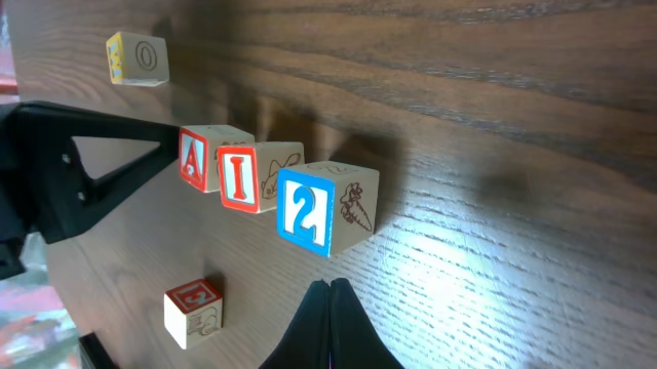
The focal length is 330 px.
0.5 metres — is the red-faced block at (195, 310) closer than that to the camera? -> yes
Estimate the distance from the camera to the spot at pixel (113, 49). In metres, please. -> 0.227
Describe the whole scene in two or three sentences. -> Several wooden toy blocks with coloured letters, numbers and pictures sit on a brown wood-grain surface, three of them lined up in a row. A black gripper-like part reaches in from the left beside the row, and a dark pointed tip shows at the bottom. Some blurry, pale and pinkish items are visible along the left edge.
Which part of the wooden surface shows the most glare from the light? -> The lower right
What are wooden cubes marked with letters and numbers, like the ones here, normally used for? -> Children's play and learning
